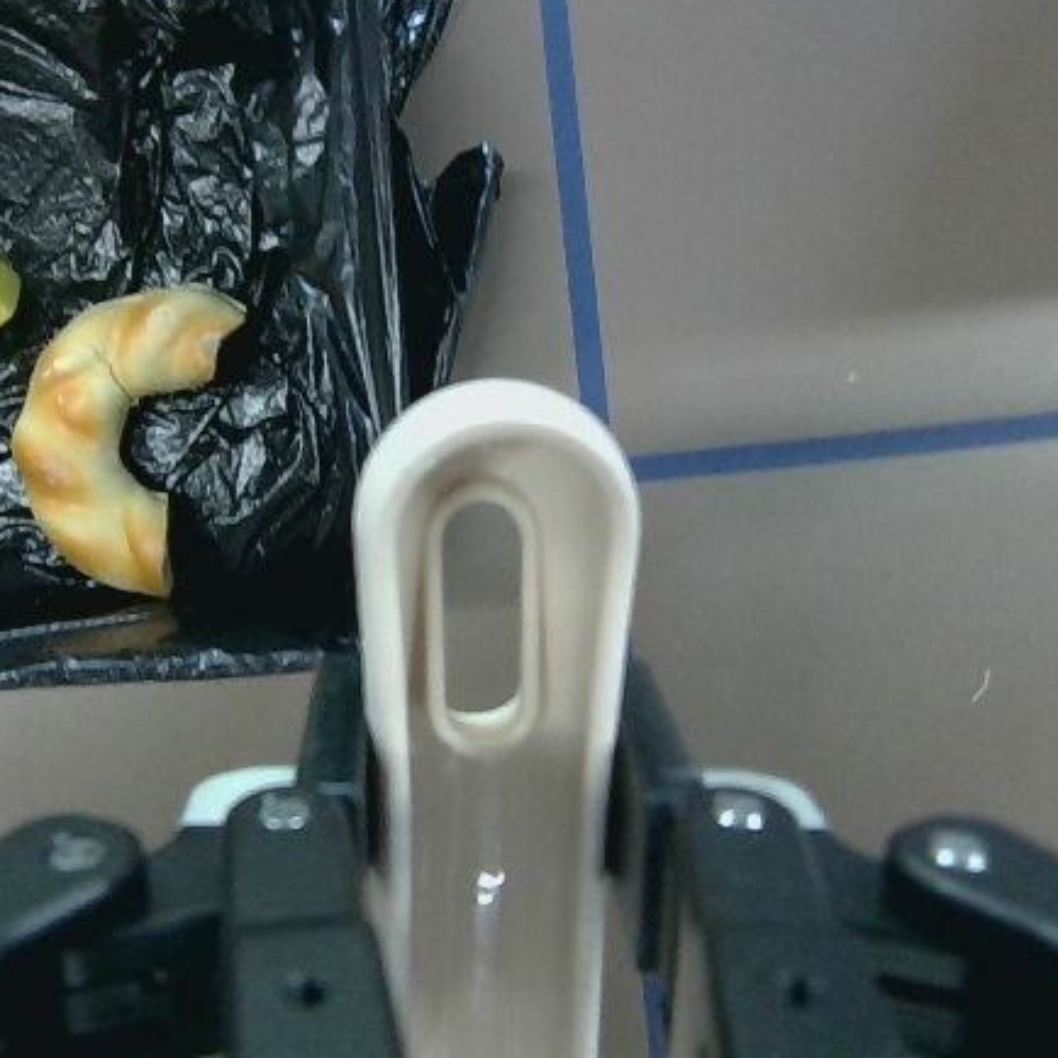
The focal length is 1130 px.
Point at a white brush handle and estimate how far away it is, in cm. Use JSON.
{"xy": [486, 886], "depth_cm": 15.5}
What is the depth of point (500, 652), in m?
0.396
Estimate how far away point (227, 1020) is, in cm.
8.1
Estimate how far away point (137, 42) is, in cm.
38.8
